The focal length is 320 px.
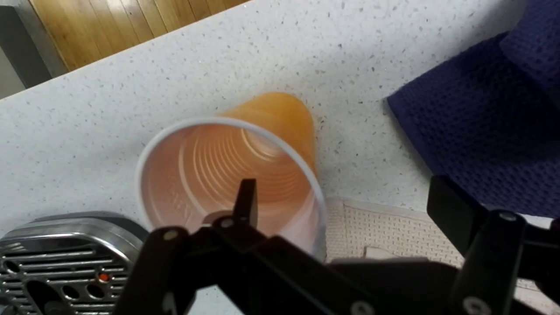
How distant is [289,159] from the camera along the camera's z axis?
0.844 feet

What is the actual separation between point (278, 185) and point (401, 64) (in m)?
0.123

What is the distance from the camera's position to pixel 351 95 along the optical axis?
0.779 ft

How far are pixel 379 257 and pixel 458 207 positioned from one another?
161mm

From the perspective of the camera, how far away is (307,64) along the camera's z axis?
235 mm

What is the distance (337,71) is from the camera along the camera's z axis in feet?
0.764

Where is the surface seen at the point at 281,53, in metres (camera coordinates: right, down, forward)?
(0.000, -0.076, 0.236)

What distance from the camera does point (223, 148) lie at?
9.12 inches

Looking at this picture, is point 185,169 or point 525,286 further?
point 525,286

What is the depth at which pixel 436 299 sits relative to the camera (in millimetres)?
81

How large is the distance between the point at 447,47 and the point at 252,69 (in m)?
0.136

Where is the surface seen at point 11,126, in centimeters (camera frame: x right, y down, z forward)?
(-26.4, -3.0, 31.4)

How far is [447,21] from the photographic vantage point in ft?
0.683

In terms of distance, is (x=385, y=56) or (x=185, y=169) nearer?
(x=185, y=169)

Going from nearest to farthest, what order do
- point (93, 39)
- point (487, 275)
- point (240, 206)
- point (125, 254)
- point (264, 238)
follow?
point (487, 275) → point (264, 238) → point (240, 206) → point (125, 254) → point (93, 39)

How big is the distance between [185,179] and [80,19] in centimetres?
130.8

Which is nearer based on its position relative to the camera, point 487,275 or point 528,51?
point 487,275

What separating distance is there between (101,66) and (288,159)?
0.175 metres

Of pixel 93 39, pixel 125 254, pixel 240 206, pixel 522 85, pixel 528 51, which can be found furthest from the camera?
pixel 93 39

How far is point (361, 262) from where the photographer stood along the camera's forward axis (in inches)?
3.83

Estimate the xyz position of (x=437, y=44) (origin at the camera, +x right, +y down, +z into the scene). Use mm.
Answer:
(104, -76, 214)

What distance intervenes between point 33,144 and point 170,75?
174 mm

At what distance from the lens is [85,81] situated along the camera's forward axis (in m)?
0.277
